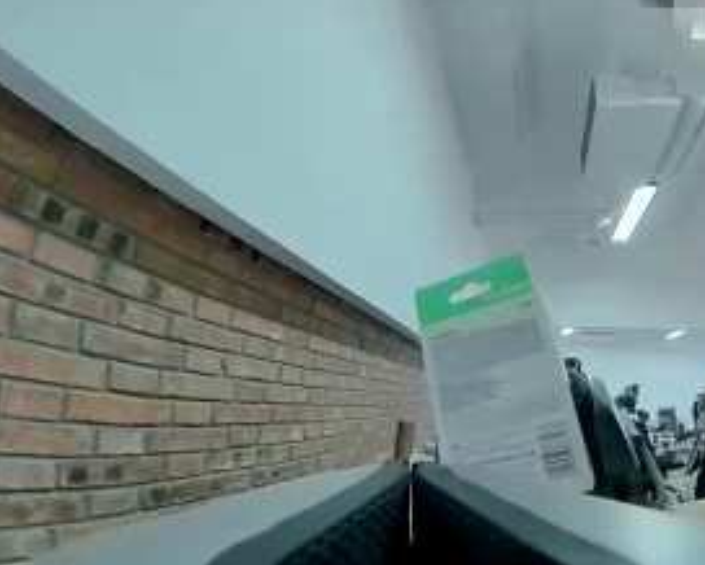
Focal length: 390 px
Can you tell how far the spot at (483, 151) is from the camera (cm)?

Its depth is about 296.6 cm.

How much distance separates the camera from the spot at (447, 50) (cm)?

That's 213.2 cm.

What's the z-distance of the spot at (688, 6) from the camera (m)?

Approximately 1.179 m.

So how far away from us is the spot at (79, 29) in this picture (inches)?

16.7 in from the camera.

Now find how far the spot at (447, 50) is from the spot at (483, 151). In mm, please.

roughly 1034 mm

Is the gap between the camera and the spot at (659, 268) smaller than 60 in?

No.

